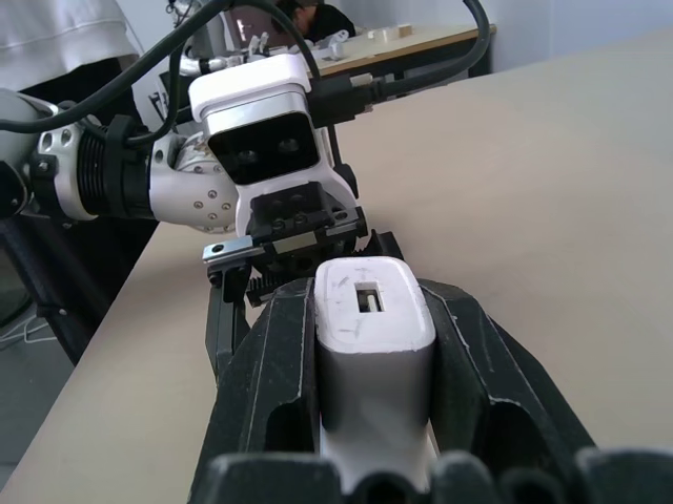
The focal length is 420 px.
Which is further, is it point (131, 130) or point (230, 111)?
point (131, 130)

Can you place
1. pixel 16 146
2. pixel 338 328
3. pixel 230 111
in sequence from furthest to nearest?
pixel 16 146 → pixel 230 111 → pixel 338 328

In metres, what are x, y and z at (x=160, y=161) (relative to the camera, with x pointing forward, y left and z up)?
(0.254, 0.105, 0.056)

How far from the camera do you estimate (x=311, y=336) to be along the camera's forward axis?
0.235 ft

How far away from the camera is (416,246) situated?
28.6cm

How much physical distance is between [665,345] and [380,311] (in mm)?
166

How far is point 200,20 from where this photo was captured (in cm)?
16.9

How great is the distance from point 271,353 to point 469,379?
0.031 m

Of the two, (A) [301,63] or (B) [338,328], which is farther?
(A) [301,63]

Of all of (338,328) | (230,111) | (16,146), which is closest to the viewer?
(338,328)

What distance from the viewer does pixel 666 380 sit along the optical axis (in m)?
0.162

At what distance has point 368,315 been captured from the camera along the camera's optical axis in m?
0.079

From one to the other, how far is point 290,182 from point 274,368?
0.139m

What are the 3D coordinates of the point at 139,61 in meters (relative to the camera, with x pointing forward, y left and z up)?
(0.164, 0.076, 0.076)

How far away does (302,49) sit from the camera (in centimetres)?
21.2

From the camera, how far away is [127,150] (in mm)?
246

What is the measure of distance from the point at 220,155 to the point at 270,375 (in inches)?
4.83

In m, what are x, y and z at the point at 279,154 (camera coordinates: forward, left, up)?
(0.174, 0.022, 0.040)

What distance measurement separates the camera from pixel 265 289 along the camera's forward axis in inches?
7.47

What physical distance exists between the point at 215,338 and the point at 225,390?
10.3 centimetres

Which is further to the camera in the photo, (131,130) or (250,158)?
(131,130)

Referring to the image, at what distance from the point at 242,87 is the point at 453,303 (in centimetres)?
11.7

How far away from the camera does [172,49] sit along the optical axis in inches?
6.63
